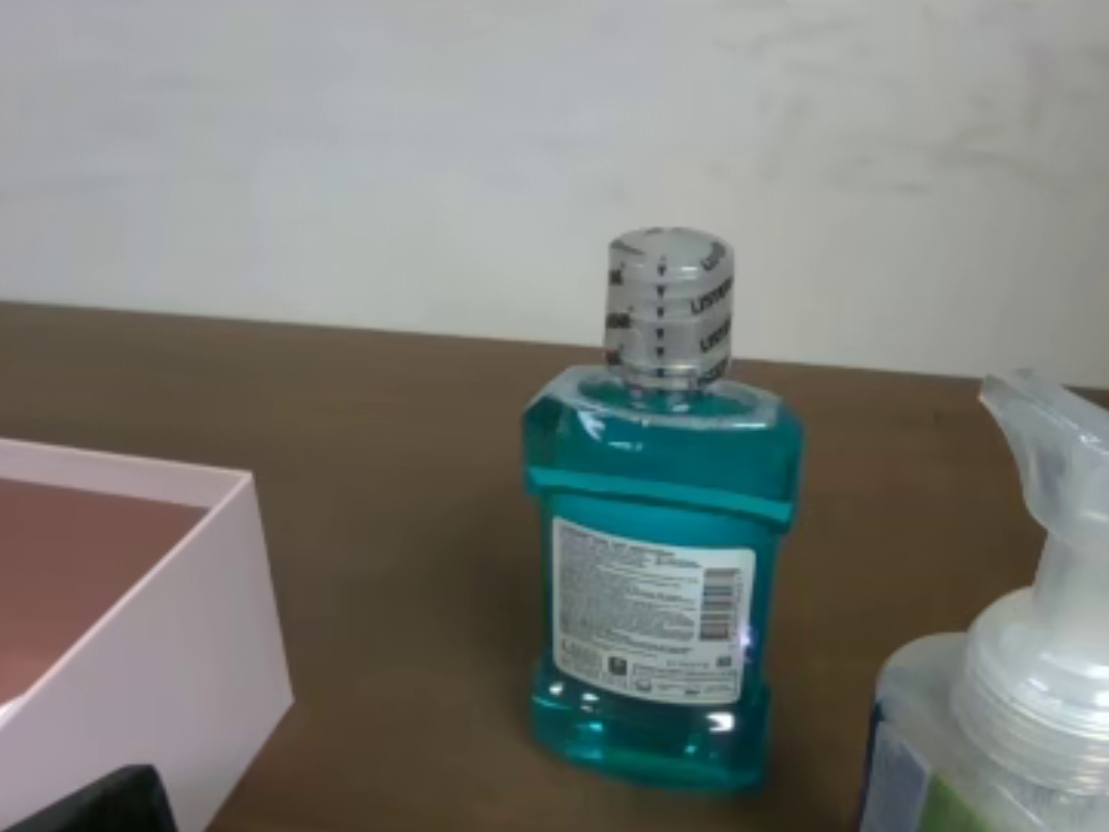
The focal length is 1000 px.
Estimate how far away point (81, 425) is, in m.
0.52
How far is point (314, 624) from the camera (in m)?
0.39
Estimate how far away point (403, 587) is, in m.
0.41
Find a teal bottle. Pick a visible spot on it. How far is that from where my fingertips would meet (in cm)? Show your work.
Where the fingertips would meet: pixel (652, 819), depth ~ 9.5 cm
Teal bottle: pixel (658, 446), depth ~ 25.7 cm
Ahead = object depth - fingertip depth = 25.7 - 9.5 = 16.2 cm
Right of the fingertips ~ 0.1 cm
Down from the fingertips ~ -3.7 cm
Total distance = sqrt(ahead**2 + right**2 + down**2) = sqrt(16.2**2 + 0.1**2 + (-3.7)**2) = 16.6 cm
